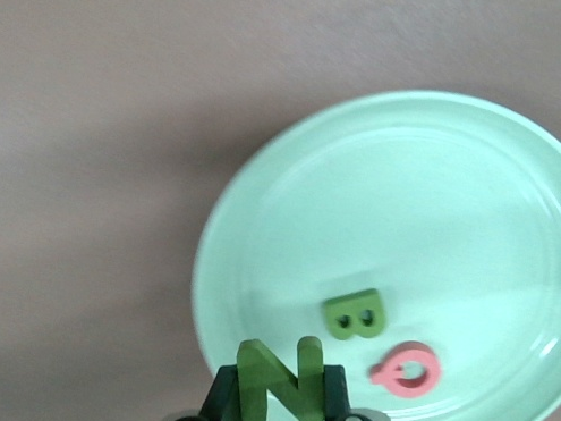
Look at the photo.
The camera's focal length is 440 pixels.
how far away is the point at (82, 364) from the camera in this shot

Its depth is about 252mm.

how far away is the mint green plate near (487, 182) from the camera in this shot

Its depth is about 203mm.

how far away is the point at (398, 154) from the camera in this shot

Its depth is about 204mm.

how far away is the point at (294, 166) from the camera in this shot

Its depth is about 204mm.

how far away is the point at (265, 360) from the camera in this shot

Its depth is about 150mm.

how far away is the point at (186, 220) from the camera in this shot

Its depth is about 225mm.

